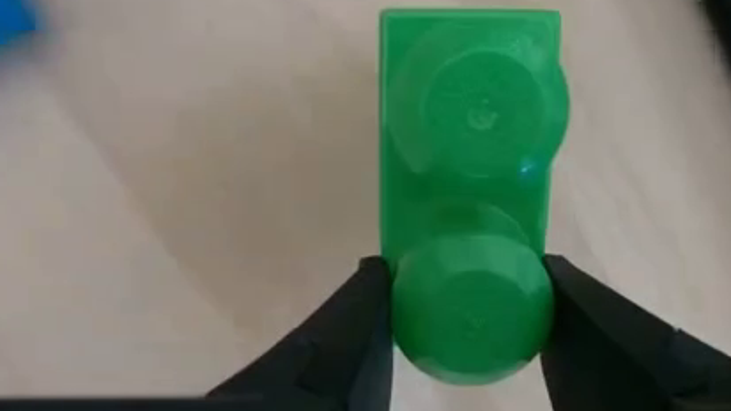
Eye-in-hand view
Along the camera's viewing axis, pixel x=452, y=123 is 8.7 centimeters out.
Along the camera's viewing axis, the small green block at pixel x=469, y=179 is 9.6 centimeters out.
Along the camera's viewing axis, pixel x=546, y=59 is 8.6 centimeters out.
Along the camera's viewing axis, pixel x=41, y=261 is 13.8 centimeters out.
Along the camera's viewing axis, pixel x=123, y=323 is 14.3 centimeters out.
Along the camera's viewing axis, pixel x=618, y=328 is 7.2 centimeters out.
